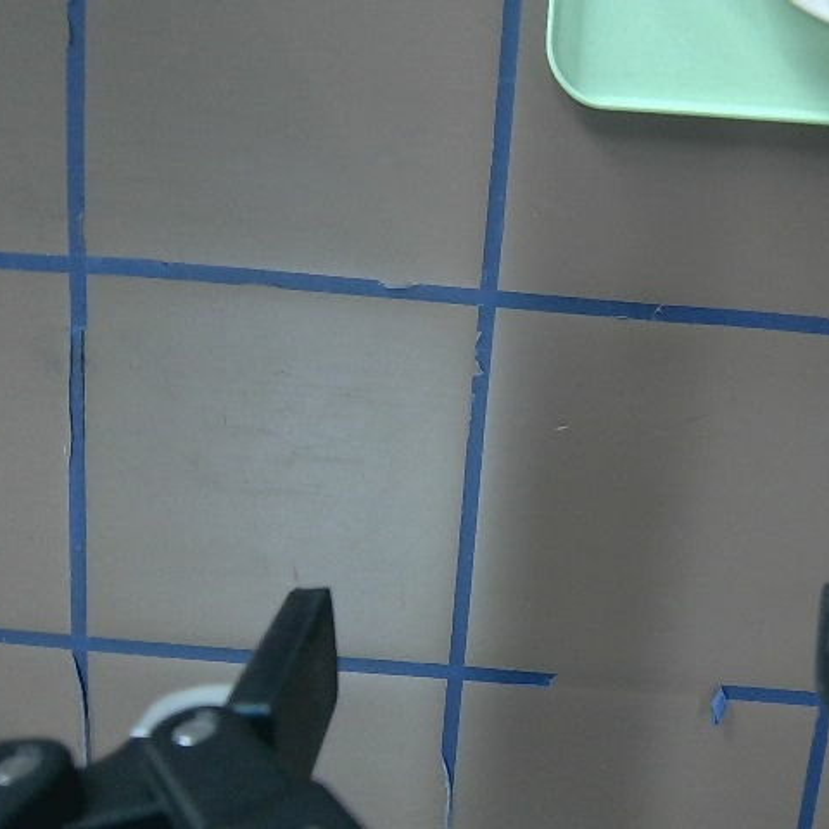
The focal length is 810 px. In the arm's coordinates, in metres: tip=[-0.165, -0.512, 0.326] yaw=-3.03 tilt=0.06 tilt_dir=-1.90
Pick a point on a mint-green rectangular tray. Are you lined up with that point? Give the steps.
Mint-green rectangular tray: pixel (731, 59)
Spot straight below the gripper: (534, 392)
Offset right in the image ≈ 0.110 m
Offset up in the image ≈ 0.186 m
Image right, in the arm's axes = (cos(yaw), sin(yaw)) = (cos(-3.03), sin(-3.03)) = (-0.994, -0.111)
Image up, in the arm's axes = (-sin(yaw), cos(yaw)) = (0.111, -0.994)
Move = offset right × image right + offset up × image up = 0.110 × (-0.994, -0.111) + 0.186 × (0.111, -0.994) = (-0.089, -0.197) m
Target = tip + move = (-0.165, -0.512) + (-0.089, -0.197) = (-0.254, -0.709) m
Distance to move = √((-0.089)² + (-0.197)²) = 0.216 m
Lined up (within 0.02 m)? 0.216 ≥ 0.02, so no
